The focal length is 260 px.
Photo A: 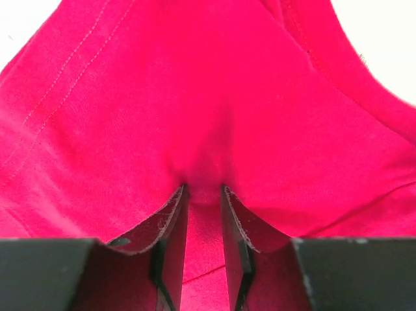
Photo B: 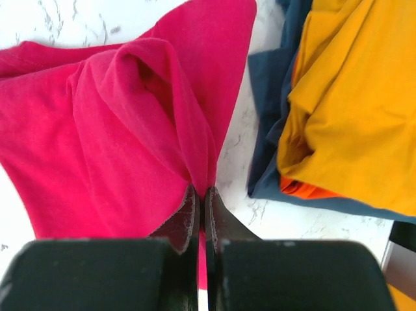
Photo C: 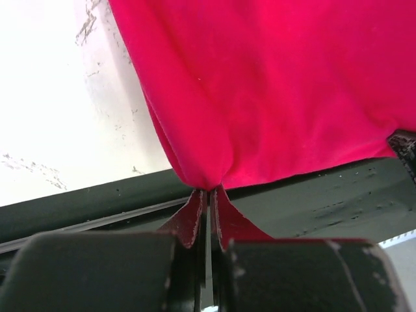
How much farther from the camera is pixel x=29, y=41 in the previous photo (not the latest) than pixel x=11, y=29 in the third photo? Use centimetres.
8.6 centimeters

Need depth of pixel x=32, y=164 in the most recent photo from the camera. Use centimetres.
About 15.9 centimeters

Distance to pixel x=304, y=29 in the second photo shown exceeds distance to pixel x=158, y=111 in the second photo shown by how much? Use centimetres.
About 5.6 centimeters

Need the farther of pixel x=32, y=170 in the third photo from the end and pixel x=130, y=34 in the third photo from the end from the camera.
Pixel x=32, y=170 in the third photo from the end

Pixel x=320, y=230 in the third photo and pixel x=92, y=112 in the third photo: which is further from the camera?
Pixel x=320, y=230 in the third photo

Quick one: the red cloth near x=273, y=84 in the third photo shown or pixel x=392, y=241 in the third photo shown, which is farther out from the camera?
Pixel x=392, y=241 in the third photo shown

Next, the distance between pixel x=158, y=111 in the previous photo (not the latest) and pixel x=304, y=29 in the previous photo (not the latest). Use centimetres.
About 13.9 centimeters

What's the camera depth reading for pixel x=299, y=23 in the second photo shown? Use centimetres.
About 24.4 centimeters

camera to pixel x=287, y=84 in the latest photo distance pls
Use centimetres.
About 16.6 centimeters

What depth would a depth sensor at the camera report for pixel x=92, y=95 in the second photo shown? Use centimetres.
About 18.8 centimeters

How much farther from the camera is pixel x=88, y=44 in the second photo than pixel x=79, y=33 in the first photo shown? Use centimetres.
11.0 centimeters

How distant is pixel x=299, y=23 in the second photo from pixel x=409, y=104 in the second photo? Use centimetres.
About 13.1 centimeters

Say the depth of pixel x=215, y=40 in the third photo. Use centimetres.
About 14.9 centimeters

